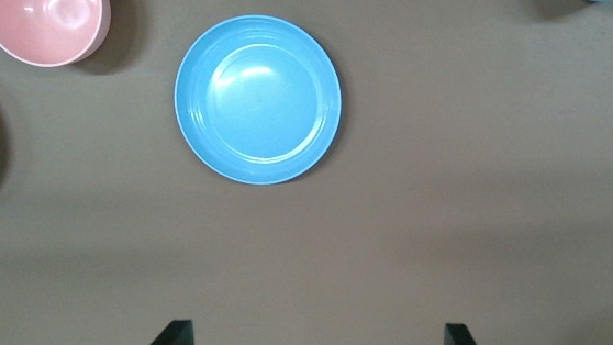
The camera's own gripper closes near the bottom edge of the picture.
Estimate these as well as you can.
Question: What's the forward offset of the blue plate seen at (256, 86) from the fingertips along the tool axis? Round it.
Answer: 38 centimeters

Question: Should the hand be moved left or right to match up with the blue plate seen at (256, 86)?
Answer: left

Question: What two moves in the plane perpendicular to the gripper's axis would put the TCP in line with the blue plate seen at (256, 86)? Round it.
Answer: 10 centimeters to the left / 13 centimeters up

